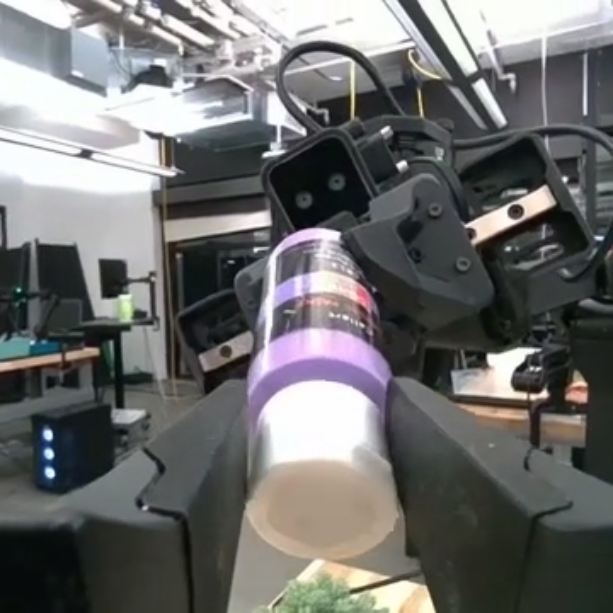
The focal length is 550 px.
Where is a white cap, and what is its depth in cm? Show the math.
Pixel: (322, 482)
Edge pixels: (322, 382), (322, 557)
Size in pixels = 557 - 382 = 175 px
Real size ≈ 3.1 cm
Depth = focal length × real size / size in pixels = 550 × 3.1 / 175 = 9.7 cm
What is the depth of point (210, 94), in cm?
449.3
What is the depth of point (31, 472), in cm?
392.2
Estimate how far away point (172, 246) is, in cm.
596.7
